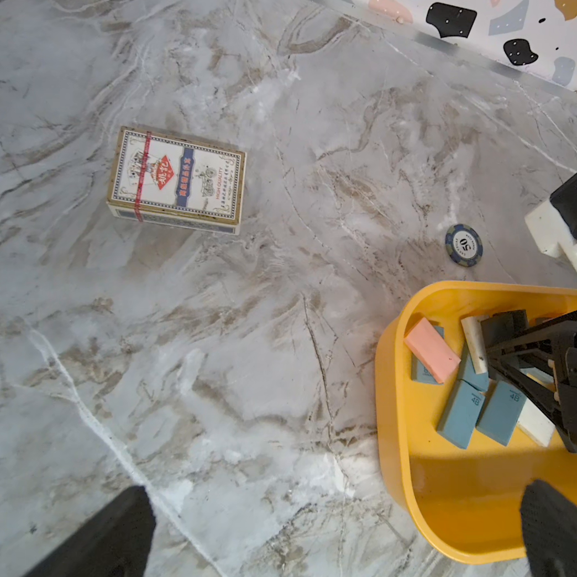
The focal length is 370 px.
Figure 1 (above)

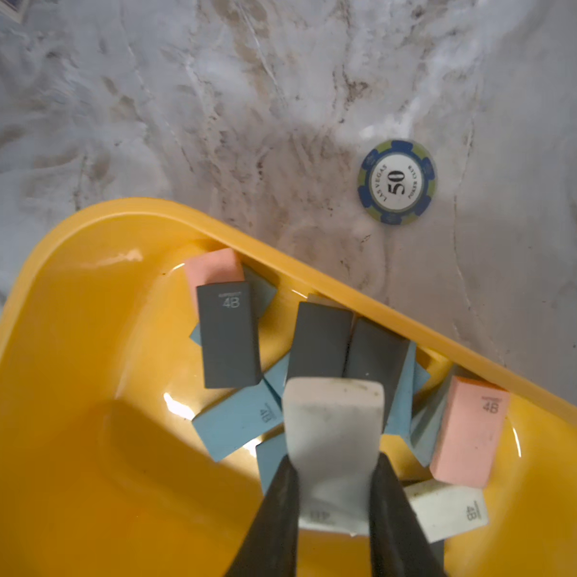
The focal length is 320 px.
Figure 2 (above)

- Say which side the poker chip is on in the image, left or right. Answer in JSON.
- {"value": "right"}
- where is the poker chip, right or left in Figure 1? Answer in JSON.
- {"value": "right"}
